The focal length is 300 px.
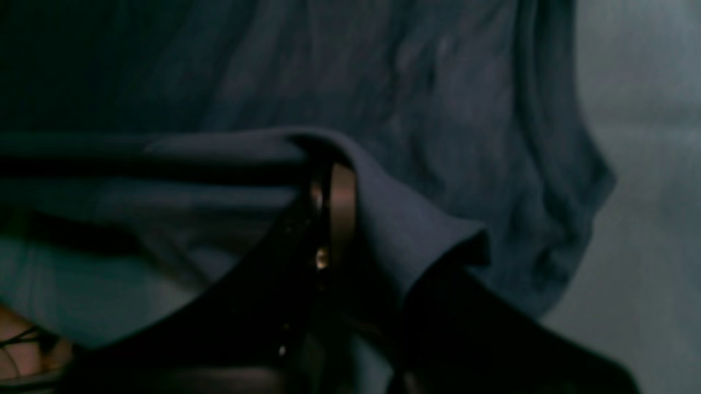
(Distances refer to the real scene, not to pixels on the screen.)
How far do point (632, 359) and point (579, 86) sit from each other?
0.406ft

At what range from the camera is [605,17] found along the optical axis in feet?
0.474

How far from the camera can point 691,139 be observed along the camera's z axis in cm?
13.1

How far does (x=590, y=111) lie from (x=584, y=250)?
6.5 centimetres

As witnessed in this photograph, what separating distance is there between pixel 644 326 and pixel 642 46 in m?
0.129

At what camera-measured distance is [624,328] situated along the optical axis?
0.129 metres

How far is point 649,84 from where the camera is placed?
0.451ft

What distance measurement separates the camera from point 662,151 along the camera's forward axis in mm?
134

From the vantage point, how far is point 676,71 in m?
0.135

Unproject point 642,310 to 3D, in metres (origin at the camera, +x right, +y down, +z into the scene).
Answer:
(0.127, 0.049, 0.129)

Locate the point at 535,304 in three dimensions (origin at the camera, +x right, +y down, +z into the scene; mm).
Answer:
(78, 45, 126)

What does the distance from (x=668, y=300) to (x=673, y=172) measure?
0.186ft

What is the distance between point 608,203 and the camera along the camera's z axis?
13.5 cm

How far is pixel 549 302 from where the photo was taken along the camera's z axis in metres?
0.127

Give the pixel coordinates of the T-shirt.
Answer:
(383, 71)
